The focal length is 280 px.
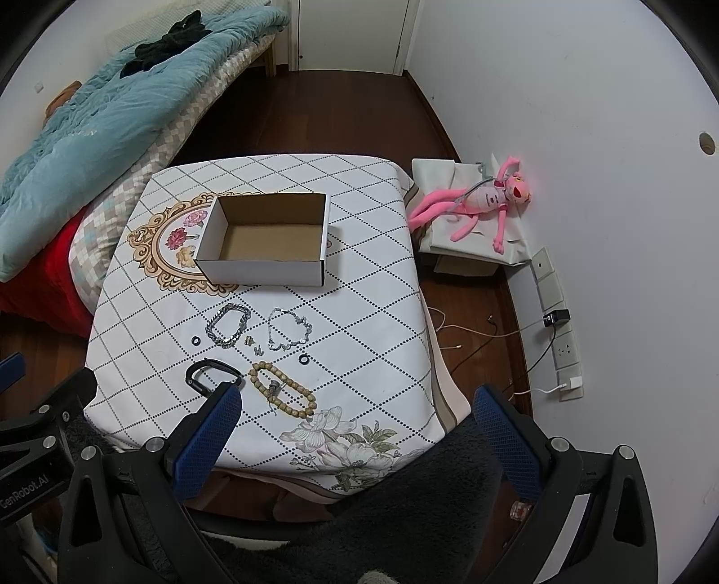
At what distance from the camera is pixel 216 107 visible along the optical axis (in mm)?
1311

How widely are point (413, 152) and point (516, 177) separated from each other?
70.9cm

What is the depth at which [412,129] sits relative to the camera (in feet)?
4.41

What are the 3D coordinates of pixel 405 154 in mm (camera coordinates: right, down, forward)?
(240, -755, 1230)

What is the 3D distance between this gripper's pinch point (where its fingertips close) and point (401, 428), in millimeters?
244

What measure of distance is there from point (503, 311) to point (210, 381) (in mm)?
920

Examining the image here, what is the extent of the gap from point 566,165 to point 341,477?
2.862ft

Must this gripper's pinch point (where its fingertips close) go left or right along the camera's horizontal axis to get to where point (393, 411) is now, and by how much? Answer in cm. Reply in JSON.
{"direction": "right", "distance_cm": 4.6}

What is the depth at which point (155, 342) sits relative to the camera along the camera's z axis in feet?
1.11

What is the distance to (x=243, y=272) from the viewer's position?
35.5 cm

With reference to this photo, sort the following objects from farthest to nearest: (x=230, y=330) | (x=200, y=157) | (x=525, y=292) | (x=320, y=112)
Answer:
1. (x=320, y=112)
2. (x=200, y=157)
3. (x=525, y=292)
4. (x=230, y=330)

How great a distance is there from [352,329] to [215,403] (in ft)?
0.98

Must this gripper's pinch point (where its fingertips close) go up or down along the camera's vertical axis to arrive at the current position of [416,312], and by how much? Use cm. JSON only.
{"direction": "up", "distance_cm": 2.6}

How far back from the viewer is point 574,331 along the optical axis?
0.56 m

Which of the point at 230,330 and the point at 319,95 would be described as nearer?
the point at 230,330

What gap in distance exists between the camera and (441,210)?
2.623ft

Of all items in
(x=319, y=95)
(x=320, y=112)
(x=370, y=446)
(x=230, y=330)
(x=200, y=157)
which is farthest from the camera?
(x=319, y=95)

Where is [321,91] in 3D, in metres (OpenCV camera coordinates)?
(-0.238, -1.442, 1.454)

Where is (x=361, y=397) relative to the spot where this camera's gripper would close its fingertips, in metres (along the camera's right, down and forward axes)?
(0.004, 0.083, 0.217)

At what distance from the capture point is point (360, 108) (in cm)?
138.9

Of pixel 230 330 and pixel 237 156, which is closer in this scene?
pixel 230 330

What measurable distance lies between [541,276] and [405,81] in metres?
2.00

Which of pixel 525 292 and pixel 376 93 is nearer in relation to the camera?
pixel 525 292

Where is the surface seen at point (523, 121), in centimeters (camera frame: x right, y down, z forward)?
(54.5, -60.1, 63.6)

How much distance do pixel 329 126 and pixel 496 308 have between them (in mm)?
1224

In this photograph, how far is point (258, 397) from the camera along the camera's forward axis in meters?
0.33

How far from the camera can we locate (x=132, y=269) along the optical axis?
0.38 meters
